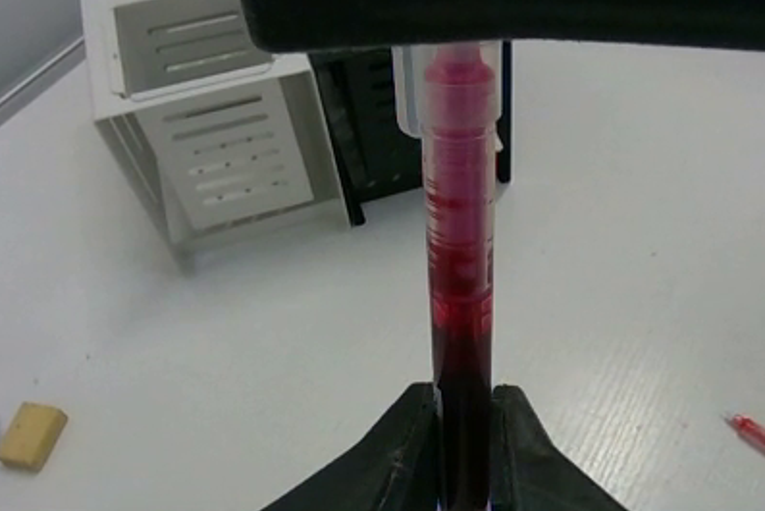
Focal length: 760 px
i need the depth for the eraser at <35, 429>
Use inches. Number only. 15.7
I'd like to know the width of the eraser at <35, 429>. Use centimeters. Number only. 2.5
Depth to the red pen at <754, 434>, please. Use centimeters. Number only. 39.9
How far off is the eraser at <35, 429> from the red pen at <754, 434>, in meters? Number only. 0.383
